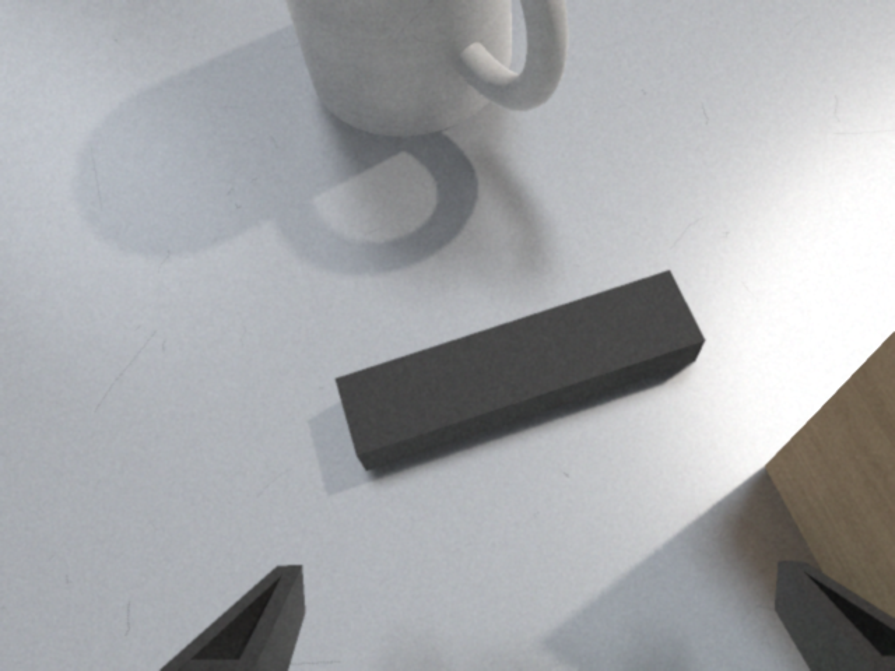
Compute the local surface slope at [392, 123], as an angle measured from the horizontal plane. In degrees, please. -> 90
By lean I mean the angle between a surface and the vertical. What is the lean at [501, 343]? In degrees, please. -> 90
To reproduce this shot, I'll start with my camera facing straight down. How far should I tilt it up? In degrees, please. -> 25
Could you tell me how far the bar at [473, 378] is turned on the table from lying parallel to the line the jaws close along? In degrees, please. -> 17
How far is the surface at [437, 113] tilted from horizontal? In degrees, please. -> 90
